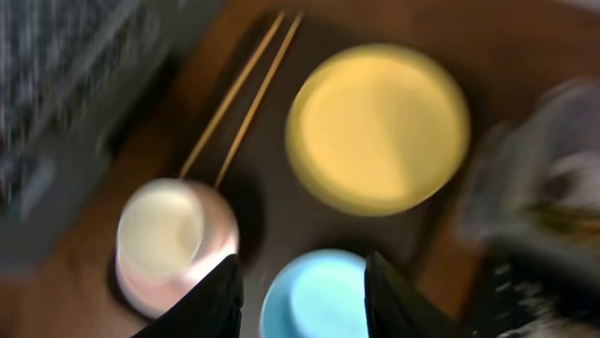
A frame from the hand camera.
| Euclidean distance to the blue bowl located at x=313, y=305 from fingertips | 0.228 m |
